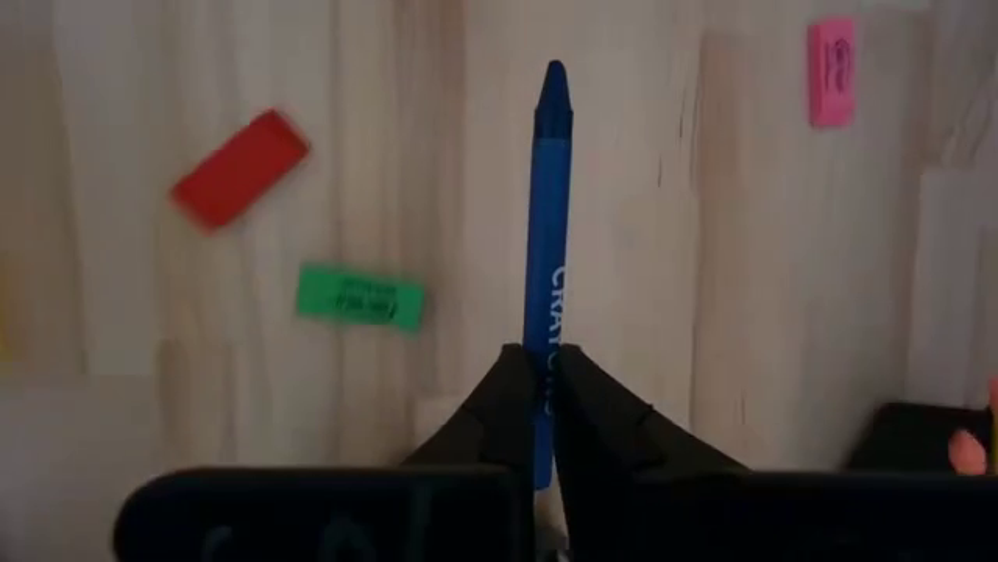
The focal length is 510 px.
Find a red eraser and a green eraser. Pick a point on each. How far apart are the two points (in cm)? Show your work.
Red eraser: pixel (239, 166), depth ≈ 18.5 cm
Green eraser: pixel (359, 294), depth ≈ 20.1 cm
Difference in the image plane ≈ 6.2 cm
Depth difference = 20.1 - 18.5 = 1.6 cm
Distance = √(difference in the image plane² + depth difference²) = √(6.2² + 1.6²) = 6.4 cm
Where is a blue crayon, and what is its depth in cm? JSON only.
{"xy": [548, 203], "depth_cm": 9.3}
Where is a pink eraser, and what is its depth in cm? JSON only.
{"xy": [831, 71], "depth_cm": 24.8}
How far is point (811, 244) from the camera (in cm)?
26.2
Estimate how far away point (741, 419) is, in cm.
26.1
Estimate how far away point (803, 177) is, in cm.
25.6
